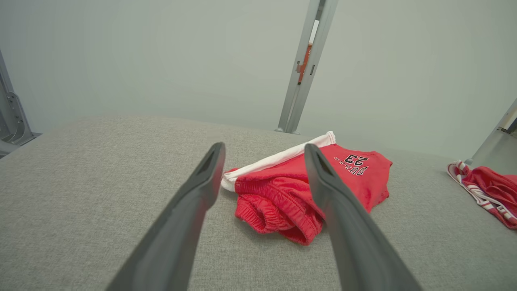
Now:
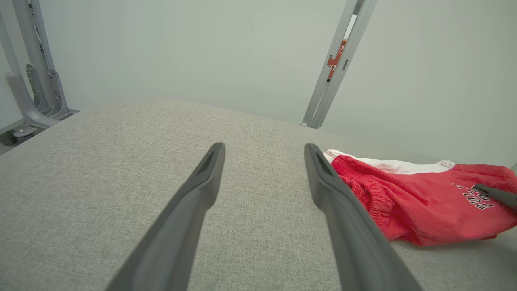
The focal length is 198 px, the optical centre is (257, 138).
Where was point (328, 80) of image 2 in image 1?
[298, 84]
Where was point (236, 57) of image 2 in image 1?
[205, 69]
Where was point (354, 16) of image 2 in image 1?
[316, 21]
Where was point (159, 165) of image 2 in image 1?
[123, 185]
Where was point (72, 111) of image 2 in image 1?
[35, 135]
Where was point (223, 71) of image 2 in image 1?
[194, 83]
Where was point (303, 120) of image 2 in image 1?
[279, 125]
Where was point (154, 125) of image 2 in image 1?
[119, 143]
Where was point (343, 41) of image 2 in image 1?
[309, 46]
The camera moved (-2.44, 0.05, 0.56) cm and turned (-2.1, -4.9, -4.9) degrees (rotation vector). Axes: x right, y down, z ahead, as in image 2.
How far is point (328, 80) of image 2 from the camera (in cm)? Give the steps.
Same point in image 1: (298, 84)
Lens distortion: small
With the camera's turn undone = (298, 84) rotated by (2.1, 4.9, 4.9) degrees = (322, 79)
Parallax in x = 322 − 328 = -6 px, too small to triangulate
Estimated depth ≈ 69.7 cm
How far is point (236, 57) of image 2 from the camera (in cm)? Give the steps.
Same point in image 1: (205, 69)
Lens distortion: small
With the camera's turn undone = (205, 69) rotated by (2.1, 4.9, 4.9) degrees = (228, 59)
Parallax in x = 228 − 236 = -8 px, too small to triangulate
Estimated depth ≈ 67.2 cm
